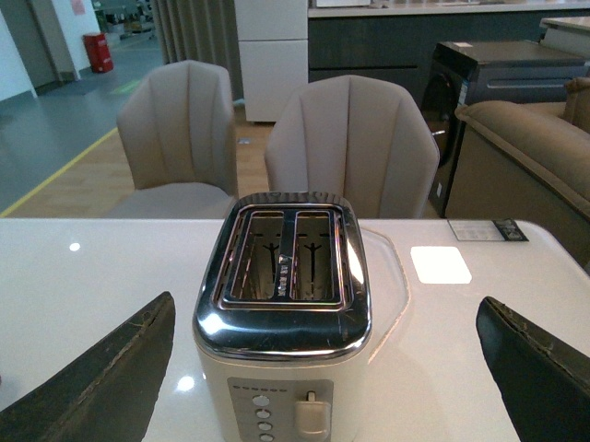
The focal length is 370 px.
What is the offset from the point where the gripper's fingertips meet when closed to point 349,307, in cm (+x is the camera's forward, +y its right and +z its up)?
(20.5, 3.8, -4.6)

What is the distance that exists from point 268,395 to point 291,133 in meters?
0.872

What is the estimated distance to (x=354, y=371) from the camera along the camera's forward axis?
11.53 inches

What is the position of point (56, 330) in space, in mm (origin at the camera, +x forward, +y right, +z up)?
(542, -355, -157)

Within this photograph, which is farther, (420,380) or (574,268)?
(574,268)

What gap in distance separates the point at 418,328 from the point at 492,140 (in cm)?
123.1

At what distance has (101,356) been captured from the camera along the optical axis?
0.240 ft

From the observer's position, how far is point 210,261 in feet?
1.232

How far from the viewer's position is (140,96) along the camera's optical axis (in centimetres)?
138.0

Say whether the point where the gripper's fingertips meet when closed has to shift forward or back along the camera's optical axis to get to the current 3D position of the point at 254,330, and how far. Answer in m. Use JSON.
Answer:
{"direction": "forward", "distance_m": 0.189}

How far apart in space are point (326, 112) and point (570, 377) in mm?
1069

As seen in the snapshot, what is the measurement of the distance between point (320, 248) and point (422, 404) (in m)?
0.223

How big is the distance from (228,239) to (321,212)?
11.6 cm

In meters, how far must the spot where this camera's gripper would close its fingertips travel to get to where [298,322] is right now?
0.200

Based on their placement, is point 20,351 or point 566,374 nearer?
point 566,374

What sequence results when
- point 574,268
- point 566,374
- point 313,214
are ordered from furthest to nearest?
point 574,268, point 313,214, point 566,374

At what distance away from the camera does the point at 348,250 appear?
0.373m

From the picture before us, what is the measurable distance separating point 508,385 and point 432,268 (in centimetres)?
58.8

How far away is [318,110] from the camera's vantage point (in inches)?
42.21

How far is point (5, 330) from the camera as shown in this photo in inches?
21.41

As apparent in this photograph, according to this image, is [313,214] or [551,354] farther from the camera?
[313,214]

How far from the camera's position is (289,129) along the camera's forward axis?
3.472 feet

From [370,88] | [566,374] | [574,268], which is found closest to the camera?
[566,374]

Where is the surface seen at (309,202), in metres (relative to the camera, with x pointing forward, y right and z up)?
(0.450, 0.018, 0.028)

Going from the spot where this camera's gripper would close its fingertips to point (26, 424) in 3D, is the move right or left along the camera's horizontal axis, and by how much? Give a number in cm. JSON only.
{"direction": "left", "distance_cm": 5.1}

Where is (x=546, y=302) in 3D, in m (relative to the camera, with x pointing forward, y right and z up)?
(0.574, 0.397, -0.123)

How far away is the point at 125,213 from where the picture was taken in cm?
135.4
